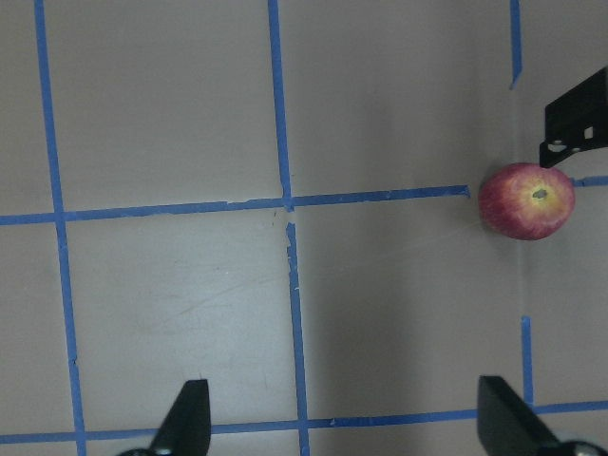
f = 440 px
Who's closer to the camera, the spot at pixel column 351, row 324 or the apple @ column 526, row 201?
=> Between the spot at pixel column 351, row 324 and the apple @ column 526, row 201, the one closer to the camera is the apple @ column 526, row 201.
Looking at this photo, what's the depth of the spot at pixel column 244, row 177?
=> The distance between the lens and the spot at pixel column 244, row 177 is 45.4 cm.
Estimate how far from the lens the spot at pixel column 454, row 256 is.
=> The camera sees the spot at pixel column 454, row 256 at a depth of 45.7 cm.
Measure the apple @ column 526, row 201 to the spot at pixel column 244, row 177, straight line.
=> A string stretched from the apple @ column 526, row 201 to the spot at pixel column 244, row 177 would measure 26.8 cm.
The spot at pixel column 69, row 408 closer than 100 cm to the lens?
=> yes
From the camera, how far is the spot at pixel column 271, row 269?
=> By my estimate, the spot at pixel column 271, row 269 is 45.9 cm from the camera.
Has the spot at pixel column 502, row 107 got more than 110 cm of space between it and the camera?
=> no
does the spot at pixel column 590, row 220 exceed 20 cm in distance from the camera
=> yes
